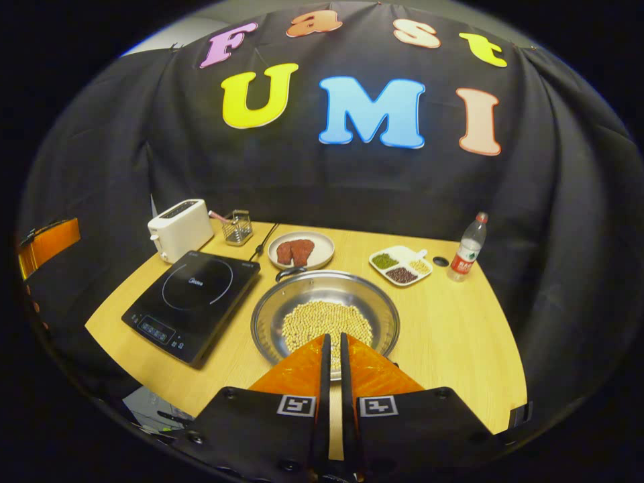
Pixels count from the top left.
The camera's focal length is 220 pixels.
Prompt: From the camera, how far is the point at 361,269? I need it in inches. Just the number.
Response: 23.6

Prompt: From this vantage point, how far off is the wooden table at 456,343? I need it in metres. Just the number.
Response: 0.332

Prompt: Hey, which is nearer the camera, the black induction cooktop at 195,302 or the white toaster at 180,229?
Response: black induction cooktop

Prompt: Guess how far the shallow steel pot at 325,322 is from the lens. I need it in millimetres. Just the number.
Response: 421

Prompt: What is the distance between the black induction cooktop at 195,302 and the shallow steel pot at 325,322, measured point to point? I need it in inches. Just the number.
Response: 11.3

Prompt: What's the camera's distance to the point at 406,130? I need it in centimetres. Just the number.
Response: 58.2

